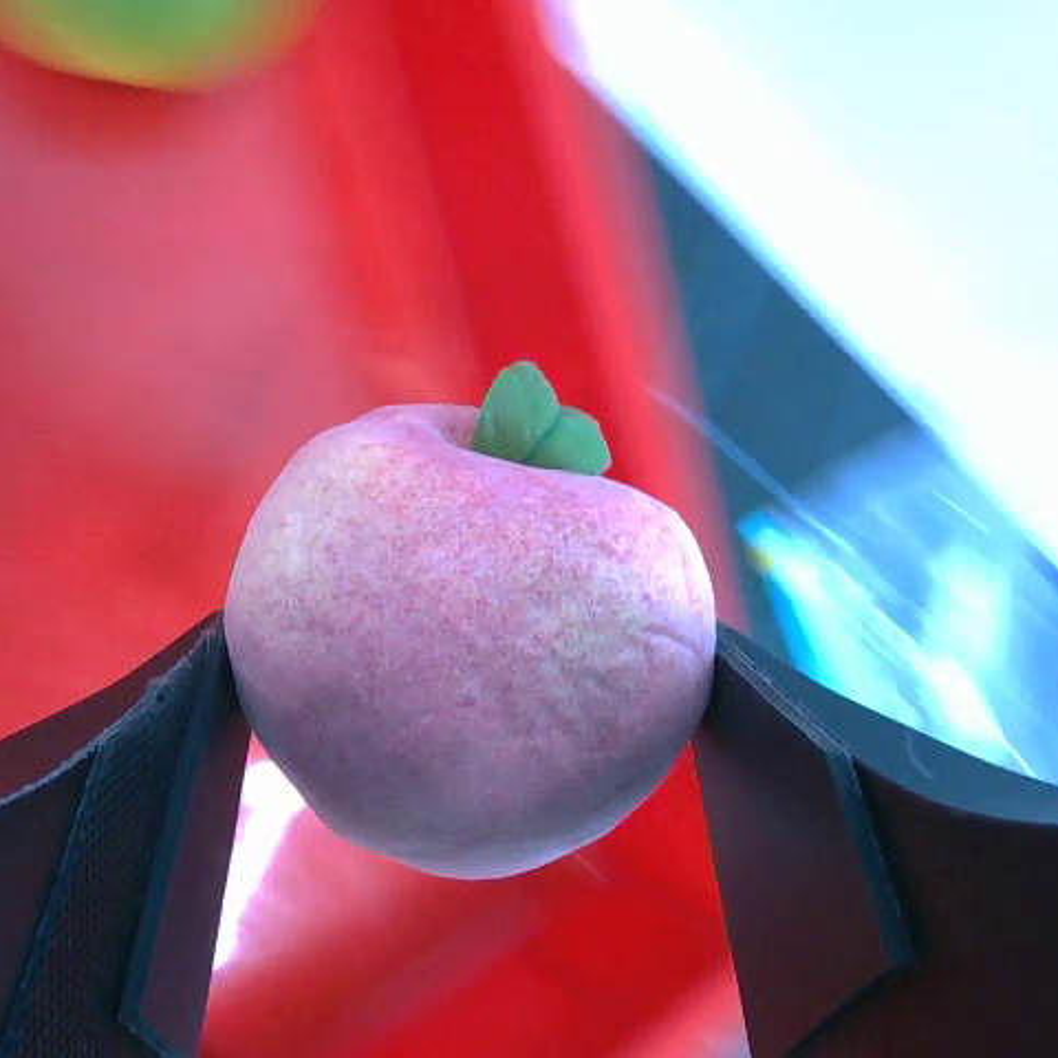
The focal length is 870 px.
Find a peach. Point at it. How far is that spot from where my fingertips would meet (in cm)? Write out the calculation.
Where the fingertips would meet: at (474, 639), depth ≈ 14.9 cm
Peach: at (474, 638), depth ≈ 10.5 cm
Forward = object depth - fingertip depth = 10.5 - 14.9 = -4.4 cm
Right of the fingertips ≈ 0.1 cm
Down from the fingertips ≈ -0.6 cm
Straight-line distance = sqrt(forward^2 + right^2 + down^2) = sqrt((-4.4)^2 + 0.1^2 + (-0.6)^2) = 4.4 cm
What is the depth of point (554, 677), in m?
0.11
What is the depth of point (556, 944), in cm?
27.1
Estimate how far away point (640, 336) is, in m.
0.22
